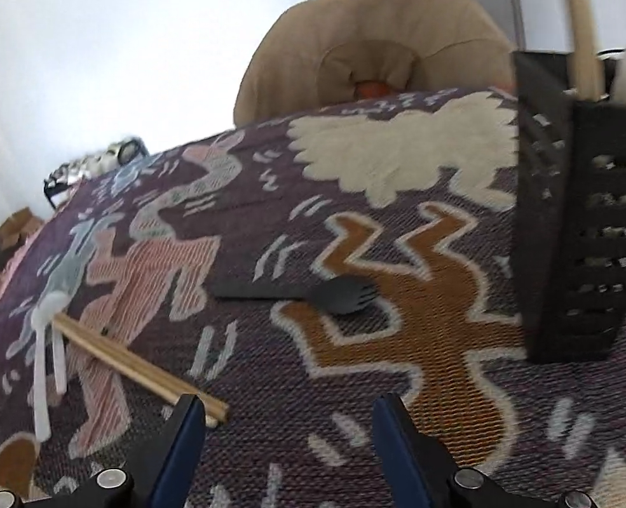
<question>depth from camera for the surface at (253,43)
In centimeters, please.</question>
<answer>146.1 cm</answer>
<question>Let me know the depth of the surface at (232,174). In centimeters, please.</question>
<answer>38.7 cm</answer>
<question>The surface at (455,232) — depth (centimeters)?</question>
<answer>23.3 cm</answer>
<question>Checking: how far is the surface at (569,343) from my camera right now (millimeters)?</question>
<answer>138 mm</answer>
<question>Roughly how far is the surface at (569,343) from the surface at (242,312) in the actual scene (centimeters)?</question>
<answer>17.4 cm</answer>
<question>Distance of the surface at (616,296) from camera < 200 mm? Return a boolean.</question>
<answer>true</answer>
